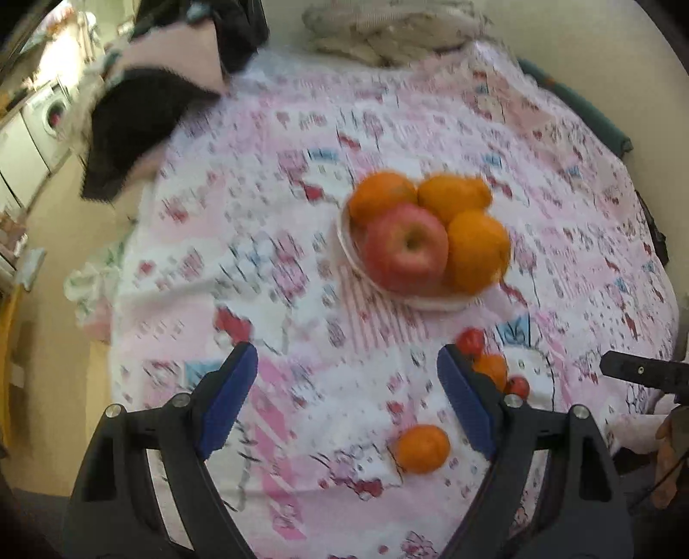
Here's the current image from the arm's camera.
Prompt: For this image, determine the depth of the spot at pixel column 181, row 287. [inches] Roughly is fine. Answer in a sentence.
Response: From where the picture was taken, the spot at pixel column 181, row 287 is about 9 inches away.

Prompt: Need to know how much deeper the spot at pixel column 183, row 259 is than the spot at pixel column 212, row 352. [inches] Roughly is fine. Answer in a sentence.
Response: From the viewpoint, the spot at pixel column 183, row 259 is farther than the spot at pixel column 212, row 352 by approximately 2 inches.

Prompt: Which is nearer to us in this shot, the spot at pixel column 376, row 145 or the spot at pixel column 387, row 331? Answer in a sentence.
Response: In this photo, of the spot at pixel column 376, row 145 and the spot at pixel column 387, row 331, the one closer to the camera is the spot at pixel column 387, row 331.

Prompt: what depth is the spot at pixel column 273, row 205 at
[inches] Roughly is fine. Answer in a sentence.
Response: The distance between the camera and the spot at pixel column 273, row 205 comes out to 12 inches.

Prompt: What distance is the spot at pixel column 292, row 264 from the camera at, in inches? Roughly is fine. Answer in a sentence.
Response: The z-distance from the camera to the spot at pixel column 292, row 264 is 11 inches.

